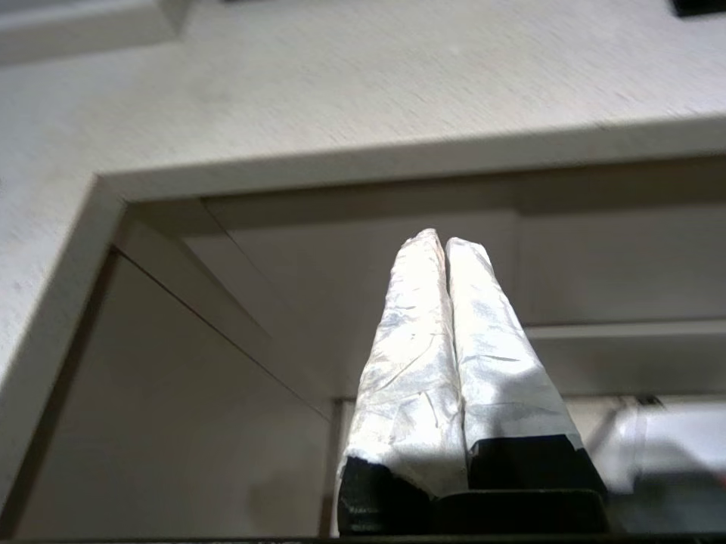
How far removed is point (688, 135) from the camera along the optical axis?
1.088 ft

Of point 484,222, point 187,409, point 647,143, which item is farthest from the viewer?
point 187,409

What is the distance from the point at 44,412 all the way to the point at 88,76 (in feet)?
1.094

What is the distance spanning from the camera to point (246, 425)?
715 mm

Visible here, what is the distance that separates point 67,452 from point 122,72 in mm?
357

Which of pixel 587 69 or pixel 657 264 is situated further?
pixel 657 264

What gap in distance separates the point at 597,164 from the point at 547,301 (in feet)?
0.800

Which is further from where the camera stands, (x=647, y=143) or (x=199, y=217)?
(x=199, y=217)

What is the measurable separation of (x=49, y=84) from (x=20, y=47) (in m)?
0.063

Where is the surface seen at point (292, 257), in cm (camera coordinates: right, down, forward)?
(-7.6, -1.6, 54.9)

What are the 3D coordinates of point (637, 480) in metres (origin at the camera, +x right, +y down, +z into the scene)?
(0.418, 0.317, 0.717)

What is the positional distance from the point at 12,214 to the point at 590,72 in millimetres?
485

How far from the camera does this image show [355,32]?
0.445 m

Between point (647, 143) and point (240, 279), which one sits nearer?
point (647, 143)

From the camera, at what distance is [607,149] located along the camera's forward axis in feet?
1.145

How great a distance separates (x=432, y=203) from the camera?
1.426ft

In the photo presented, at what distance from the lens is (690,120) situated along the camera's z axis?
1.060 ft

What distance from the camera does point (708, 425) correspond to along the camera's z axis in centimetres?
71.8

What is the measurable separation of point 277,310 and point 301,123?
333mm

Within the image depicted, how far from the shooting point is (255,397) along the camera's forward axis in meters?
0.738

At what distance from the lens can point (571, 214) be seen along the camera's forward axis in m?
0.430

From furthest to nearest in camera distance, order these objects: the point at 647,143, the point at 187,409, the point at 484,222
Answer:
the point at 187,409
the point at 484,222
the point at 647,143

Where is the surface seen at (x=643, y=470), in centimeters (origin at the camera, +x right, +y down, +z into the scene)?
(42.9, 30.3, 72.0)
